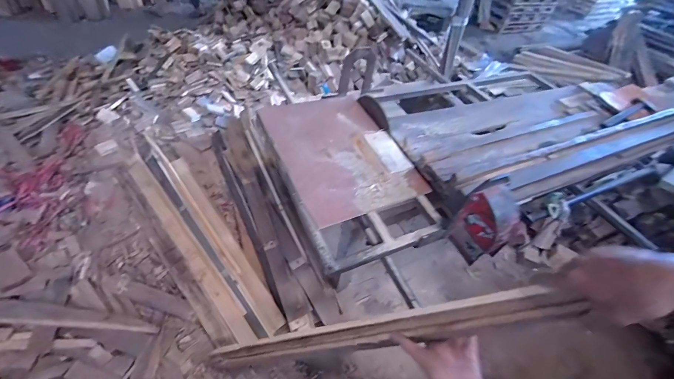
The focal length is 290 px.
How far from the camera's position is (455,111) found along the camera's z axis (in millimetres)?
1326

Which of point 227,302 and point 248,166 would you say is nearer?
point 227,302

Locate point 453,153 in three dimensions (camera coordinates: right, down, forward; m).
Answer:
(0.393, -0.121, 0.963)

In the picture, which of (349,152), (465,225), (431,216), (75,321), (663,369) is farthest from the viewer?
(663,369)

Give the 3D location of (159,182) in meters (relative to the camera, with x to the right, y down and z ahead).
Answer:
(-0.863, -0.035, 1.392)

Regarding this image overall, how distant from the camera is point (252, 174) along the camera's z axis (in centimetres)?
144.9

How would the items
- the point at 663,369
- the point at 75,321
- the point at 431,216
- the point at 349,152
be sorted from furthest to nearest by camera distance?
the point at 663,369
the point at 75,321
the point at 349,152
the point at 431,216

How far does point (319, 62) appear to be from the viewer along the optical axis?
233.5 cm

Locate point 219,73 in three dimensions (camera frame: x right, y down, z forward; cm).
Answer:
(-82.1, -81.6, 200.8)

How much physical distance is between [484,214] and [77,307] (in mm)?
1547

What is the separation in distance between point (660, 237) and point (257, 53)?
2545 millimetres

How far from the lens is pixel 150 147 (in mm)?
1475

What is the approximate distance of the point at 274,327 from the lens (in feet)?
4.01

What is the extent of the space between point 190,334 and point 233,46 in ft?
6.26

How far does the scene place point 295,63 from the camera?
2266 mm

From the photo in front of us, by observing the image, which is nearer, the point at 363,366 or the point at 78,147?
the point at 363,366

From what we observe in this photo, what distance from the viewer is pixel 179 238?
1.30 metres

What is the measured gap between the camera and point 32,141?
1684 mm

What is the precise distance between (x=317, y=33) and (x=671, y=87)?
2335mm

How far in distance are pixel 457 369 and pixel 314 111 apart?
0.95 meters

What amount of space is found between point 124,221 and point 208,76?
3.587ft

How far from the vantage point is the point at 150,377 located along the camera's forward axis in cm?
110.0

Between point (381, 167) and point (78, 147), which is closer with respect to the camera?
point (381, 167)
